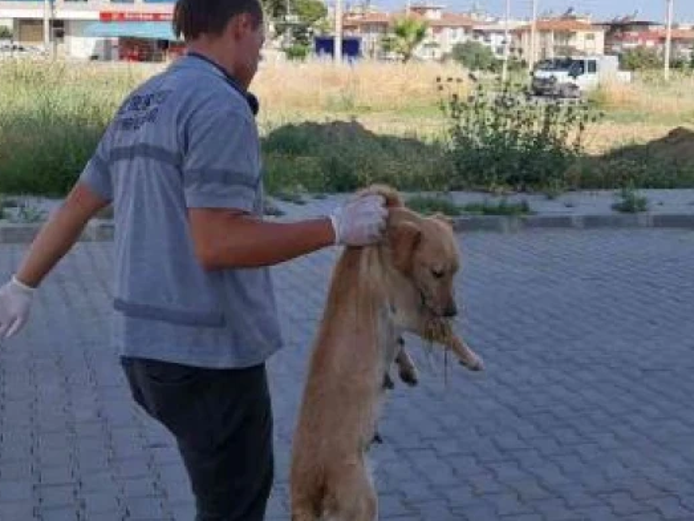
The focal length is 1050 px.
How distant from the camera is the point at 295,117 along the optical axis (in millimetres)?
24870

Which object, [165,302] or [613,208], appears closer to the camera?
[165,302]

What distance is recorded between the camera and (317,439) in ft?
9.57

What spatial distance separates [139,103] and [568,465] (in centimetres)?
312

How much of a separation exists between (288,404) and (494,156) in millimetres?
8339

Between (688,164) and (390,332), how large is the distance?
48.7 feet

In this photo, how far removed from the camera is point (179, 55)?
274 cm

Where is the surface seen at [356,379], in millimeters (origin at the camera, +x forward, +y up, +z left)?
(2889, -325, -26)

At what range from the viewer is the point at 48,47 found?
6491 cm

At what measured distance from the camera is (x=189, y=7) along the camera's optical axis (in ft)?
8.71

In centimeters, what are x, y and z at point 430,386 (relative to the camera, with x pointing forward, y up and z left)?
(614, -73, -49)

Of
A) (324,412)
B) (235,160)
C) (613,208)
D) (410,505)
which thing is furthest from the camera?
(613,208)

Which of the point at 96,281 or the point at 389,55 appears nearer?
the point at 96,281

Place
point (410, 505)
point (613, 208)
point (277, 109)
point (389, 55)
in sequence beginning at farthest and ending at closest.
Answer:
point (389, 55)
point (277, 109)
point (613, 208)
point (410, 505)

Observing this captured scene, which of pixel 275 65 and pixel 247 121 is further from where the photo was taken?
pixel 275 65

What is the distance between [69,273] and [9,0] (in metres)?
72.9

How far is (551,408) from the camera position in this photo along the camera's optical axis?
579cm

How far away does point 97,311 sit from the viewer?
25.4ft

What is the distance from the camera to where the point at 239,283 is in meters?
2.61

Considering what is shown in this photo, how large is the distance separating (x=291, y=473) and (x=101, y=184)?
961mm

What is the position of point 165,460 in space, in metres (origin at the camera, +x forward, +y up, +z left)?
(4.91, -0.92, 0.84)

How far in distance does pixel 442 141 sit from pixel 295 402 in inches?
465

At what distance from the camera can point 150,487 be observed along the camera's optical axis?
4612mm
